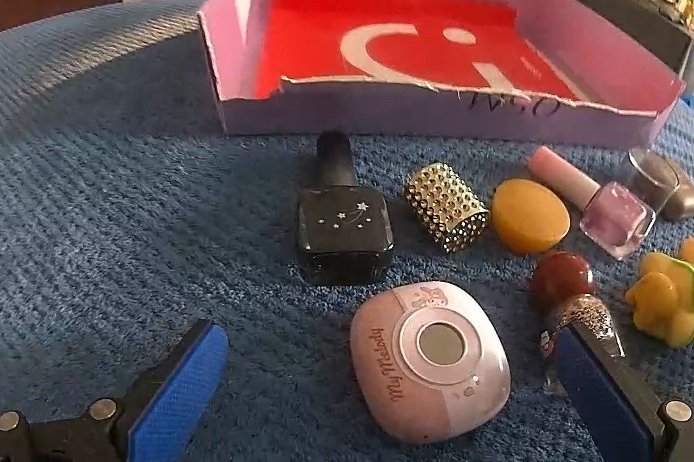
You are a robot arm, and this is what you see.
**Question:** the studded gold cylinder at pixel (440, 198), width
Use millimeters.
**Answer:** 24 millimeters

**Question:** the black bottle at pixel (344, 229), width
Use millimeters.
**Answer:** 33 millimeters

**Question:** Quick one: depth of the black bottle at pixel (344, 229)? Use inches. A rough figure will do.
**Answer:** 5 inches

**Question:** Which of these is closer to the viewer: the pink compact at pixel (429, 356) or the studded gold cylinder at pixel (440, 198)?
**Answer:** The pink compact

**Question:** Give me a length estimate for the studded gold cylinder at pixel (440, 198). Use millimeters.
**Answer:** 37 millimeters

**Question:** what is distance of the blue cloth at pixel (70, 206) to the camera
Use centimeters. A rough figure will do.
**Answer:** 14 centimeters

